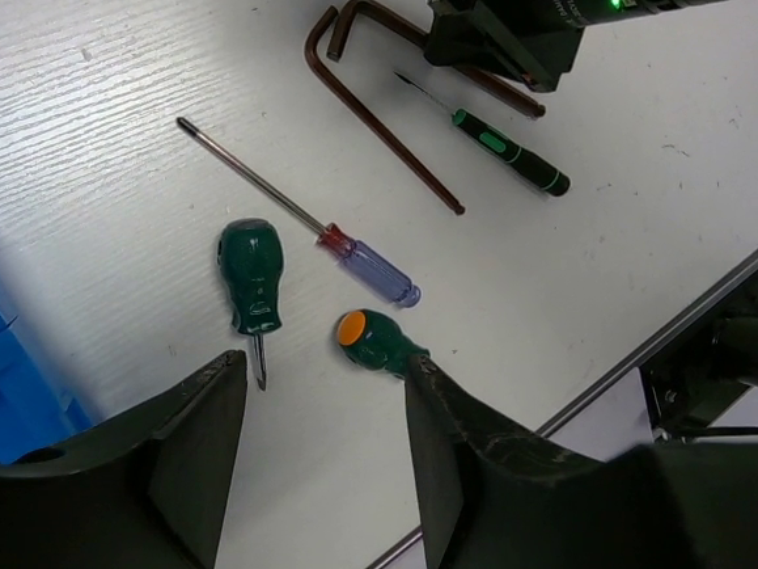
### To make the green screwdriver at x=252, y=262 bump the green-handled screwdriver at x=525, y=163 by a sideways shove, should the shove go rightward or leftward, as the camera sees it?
Rightward.

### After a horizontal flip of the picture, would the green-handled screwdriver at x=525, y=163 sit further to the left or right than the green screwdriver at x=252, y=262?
Left.

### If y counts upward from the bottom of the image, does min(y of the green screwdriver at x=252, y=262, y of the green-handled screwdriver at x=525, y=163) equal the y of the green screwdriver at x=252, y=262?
Yes.

